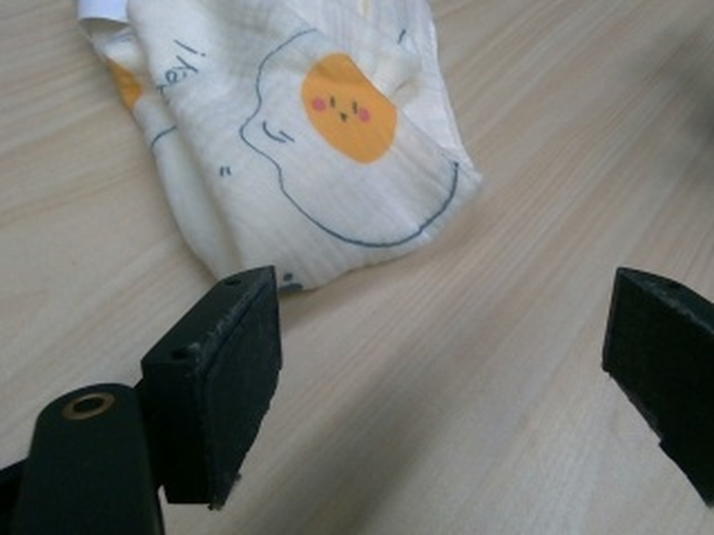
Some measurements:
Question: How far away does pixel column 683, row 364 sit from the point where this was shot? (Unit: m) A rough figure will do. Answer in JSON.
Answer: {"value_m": 0.07}

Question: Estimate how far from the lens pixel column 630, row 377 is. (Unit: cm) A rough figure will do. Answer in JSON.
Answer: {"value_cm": 9}

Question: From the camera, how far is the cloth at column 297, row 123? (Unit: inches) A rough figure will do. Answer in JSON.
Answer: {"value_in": 6}

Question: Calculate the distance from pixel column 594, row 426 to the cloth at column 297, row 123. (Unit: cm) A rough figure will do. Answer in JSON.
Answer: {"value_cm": 14}

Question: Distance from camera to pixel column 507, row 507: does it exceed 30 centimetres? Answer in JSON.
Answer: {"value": false}

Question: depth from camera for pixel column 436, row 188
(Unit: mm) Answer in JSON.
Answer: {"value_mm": 163}

